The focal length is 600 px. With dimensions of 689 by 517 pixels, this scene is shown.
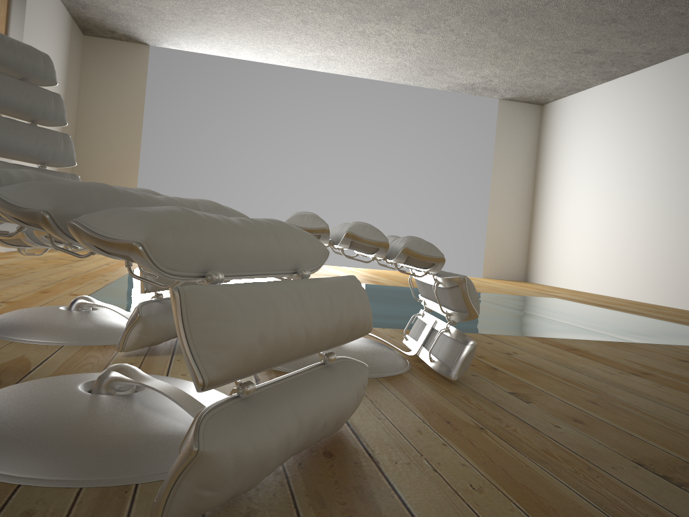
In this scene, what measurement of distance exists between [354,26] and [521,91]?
111 inches

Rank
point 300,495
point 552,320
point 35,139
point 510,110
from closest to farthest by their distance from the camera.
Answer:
point 300,495, point 35,139, point 552,320, point 510,110

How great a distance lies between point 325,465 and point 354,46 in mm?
6029

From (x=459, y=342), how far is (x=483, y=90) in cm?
667

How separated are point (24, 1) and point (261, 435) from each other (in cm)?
531

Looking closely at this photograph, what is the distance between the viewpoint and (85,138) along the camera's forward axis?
275 inches

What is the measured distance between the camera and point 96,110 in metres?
7.00

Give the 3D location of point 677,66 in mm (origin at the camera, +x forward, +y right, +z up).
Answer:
(5862, 3270, 1706)

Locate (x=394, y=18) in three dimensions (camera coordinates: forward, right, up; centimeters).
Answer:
(555, 47, 207)

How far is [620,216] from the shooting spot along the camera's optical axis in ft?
21.3

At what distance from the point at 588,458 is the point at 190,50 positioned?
7.00 meters

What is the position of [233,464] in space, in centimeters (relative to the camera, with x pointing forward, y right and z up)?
(72, -13, -27)

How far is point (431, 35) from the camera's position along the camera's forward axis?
5906 mm

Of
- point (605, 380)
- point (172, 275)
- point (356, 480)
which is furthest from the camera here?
point (605, 380)

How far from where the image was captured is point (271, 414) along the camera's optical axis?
0.83 m

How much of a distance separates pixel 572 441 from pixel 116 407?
89cm

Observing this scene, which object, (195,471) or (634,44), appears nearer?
(195,471)

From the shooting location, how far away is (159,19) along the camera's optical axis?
6.16 metres

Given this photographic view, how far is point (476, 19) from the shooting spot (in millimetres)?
5402

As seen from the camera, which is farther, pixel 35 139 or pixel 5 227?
pixel 35 139

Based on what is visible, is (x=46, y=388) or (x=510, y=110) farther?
(x=510, y=110)

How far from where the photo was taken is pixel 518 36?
571 cm

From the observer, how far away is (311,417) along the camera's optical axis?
0.92m
